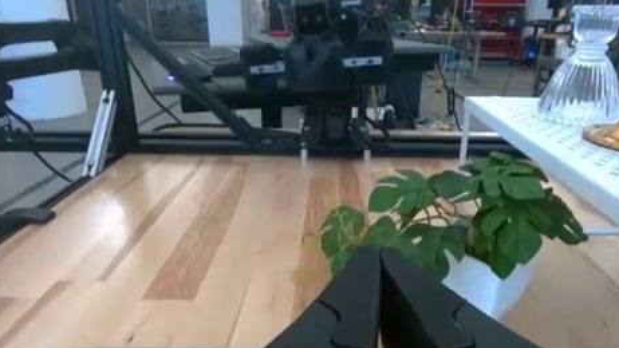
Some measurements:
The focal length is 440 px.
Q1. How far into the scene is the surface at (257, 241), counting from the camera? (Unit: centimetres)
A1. 48.0 cm

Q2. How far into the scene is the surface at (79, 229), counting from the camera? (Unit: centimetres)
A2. 51.0 cm

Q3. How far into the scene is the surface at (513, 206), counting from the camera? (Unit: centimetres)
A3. 27.6 cm

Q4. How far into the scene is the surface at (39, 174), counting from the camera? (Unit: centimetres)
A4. 69.1 cm

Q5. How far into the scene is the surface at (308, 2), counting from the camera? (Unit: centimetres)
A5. 54.7 cm

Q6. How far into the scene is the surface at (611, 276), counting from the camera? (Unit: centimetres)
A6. 40.6 cm

